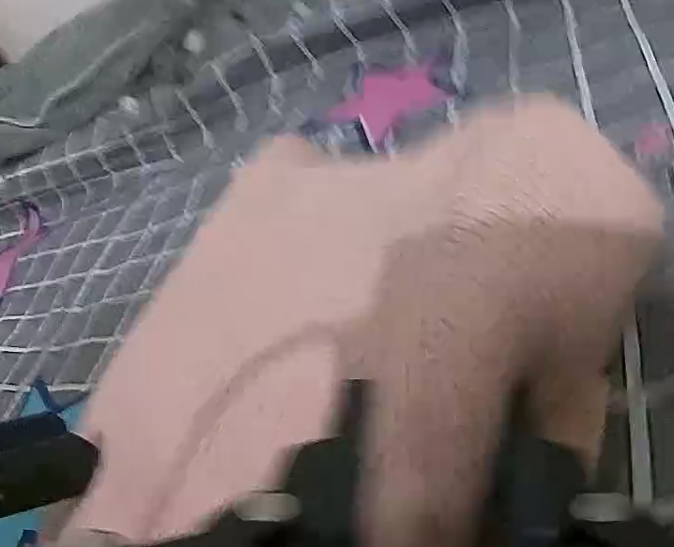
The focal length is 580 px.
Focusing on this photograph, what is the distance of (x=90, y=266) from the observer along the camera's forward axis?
1.501 ft

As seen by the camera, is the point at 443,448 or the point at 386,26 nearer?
the point at 443,448

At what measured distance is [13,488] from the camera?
0.470 ft

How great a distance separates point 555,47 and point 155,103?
0.374m

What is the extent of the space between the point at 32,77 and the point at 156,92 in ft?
0.955

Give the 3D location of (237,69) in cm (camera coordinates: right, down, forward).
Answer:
(-9.3, -17.8, 48.8)

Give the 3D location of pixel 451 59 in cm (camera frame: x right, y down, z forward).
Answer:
(7.9, -15.5, 39.2)

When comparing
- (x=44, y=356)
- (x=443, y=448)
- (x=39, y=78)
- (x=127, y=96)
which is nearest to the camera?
(x=443, y=448)

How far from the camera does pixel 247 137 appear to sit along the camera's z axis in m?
0.467

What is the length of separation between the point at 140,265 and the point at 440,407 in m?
0.355

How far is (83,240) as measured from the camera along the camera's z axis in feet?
1.652

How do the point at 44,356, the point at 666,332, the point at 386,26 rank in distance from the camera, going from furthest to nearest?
the point at 386,26, the point at 44,356, the point at 666,332

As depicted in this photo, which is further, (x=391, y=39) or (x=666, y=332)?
(x=391, y=39)

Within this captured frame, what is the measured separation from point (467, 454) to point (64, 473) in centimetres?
12.8

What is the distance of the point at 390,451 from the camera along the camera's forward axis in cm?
9.6

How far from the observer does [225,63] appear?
0.486m

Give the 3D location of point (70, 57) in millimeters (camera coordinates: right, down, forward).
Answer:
(-338, -256, 626)

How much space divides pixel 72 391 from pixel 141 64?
1.208 ft

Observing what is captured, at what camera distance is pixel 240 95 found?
503 millimetres

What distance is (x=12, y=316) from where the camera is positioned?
0.475 meters

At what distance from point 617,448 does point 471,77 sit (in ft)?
0.933

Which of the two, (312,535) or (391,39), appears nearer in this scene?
(312,535)

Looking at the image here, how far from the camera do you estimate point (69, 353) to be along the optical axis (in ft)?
1.220
